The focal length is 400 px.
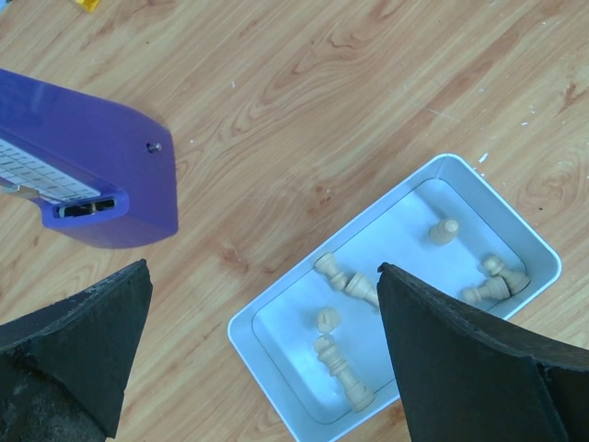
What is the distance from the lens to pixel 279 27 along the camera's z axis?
36.3cm

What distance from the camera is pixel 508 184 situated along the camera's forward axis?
30.0 centimetres

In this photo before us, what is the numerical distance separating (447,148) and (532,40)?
0.10 metres

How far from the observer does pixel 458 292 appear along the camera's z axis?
29.0 cm

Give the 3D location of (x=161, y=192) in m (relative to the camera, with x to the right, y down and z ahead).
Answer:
(-0.113, -0.024, 0.330)

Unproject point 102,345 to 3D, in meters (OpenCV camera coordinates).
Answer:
(-0.051, 0.033, 0.102)

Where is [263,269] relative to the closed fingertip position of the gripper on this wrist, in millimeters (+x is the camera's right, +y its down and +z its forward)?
(-14, 21, 176)

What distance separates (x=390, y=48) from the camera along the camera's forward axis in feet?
1.11

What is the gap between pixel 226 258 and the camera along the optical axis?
33.3 centimetres

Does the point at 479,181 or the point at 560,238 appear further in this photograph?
the point at 560,238

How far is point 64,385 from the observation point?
0.269ft

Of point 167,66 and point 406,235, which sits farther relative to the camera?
point 167,66

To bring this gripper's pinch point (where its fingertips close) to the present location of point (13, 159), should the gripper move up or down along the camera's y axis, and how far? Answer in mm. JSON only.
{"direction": "up", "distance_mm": 56}

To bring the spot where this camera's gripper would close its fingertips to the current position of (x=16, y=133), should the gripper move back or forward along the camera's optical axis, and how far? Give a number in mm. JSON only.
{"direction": "forward", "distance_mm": 62}

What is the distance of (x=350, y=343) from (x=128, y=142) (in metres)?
0.23

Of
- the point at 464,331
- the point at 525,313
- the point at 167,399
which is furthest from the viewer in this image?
the point at 167,399

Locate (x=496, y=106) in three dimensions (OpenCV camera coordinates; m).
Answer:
(0.153, -0.087, 0.313)

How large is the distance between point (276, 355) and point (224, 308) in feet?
0.19

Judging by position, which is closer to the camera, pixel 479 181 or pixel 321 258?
pixel 479 181

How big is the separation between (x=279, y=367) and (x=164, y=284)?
0.12 metres

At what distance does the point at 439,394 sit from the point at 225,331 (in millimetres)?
246

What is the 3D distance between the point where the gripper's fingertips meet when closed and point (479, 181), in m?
0.16

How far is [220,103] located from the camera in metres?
0.36

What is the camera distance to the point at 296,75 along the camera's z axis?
351 mm

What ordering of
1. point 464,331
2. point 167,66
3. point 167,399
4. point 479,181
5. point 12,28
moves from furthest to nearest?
point 12,28, point 167,66, point 167,399, point 479,181, point 464,331

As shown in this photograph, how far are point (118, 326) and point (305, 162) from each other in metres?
0.24

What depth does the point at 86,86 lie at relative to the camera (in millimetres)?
397
